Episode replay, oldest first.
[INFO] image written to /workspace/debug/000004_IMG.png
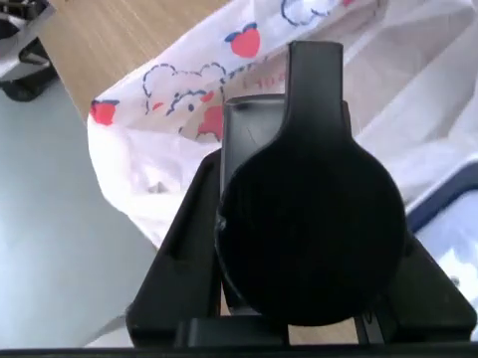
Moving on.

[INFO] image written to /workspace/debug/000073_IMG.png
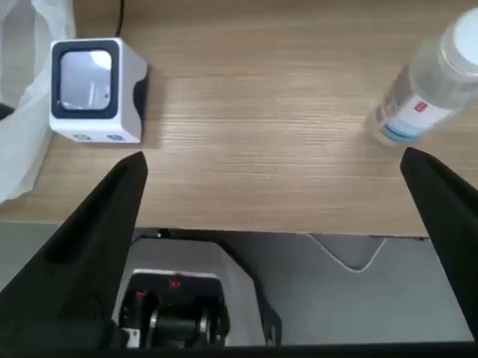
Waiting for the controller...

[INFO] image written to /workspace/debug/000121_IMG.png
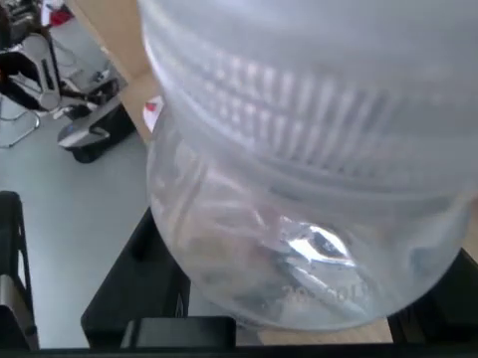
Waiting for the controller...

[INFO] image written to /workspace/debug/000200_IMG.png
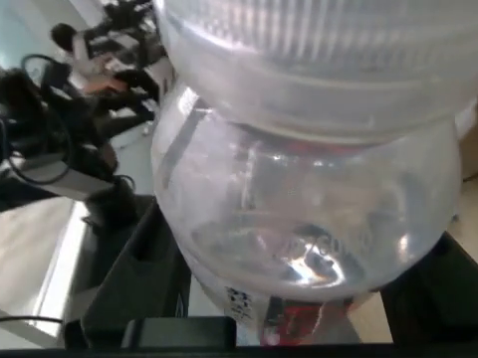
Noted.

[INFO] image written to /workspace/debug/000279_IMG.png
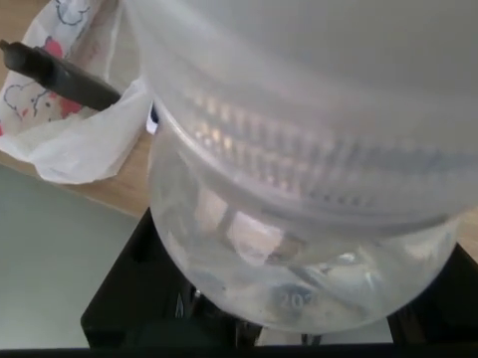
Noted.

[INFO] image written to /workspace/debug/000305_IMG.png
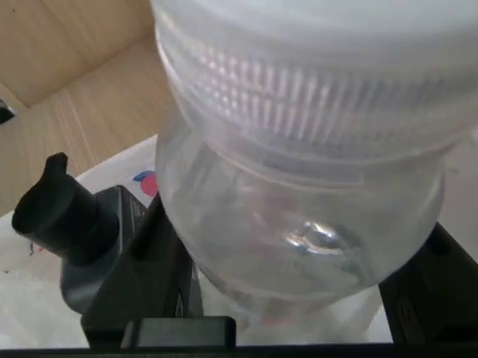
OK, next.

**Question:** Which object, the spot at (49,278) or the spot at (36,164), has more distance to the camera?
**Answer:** That's the spot at (36,164).

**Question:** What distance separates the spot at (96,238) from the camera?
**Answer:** It's 15.4 cm away.

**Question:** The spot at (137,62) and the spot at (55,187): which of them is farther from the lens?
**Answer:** The farther one is the spot at (137,62).

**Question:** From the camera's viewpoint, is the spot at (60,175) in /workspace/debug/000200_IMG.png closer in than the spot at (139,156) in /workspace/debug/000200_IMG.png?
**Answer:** Yes.

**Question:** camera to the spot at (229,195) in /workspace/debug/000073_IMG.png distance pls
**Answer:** About 39.4 cm.

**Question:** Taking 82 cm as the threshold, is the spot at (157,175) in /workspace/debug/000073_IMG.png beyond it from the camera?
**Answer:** No.

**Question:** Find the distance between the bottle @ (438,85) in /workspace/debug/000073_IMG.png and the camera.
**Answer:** I'd say 21.5 cm.

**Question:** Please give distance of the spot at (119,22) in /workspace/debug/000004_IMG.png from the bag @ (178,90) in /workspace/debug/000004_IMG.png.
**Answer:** approx 21.9 cm

